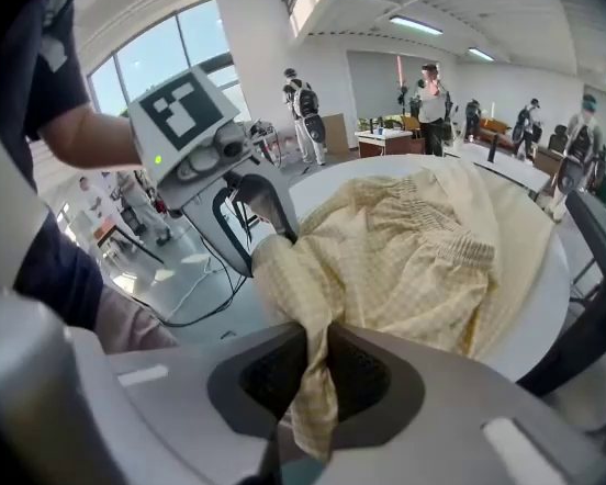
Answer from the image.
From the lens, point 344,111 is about 328.0 centimetres away.
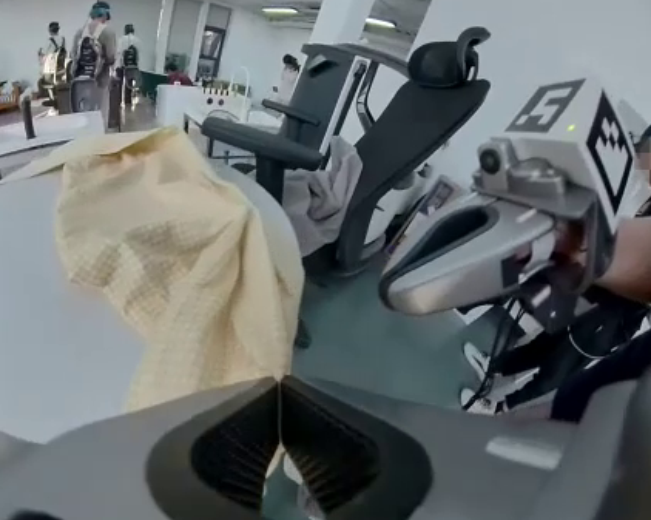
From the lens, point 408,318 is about 141.5 centimetres away.
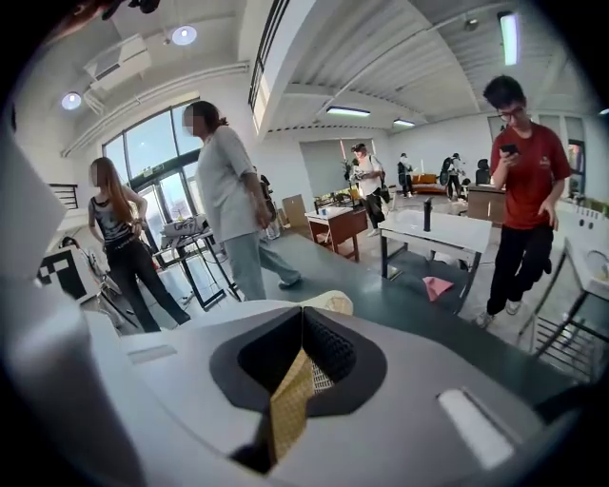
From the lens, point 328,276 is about 144.6 centimetres away.
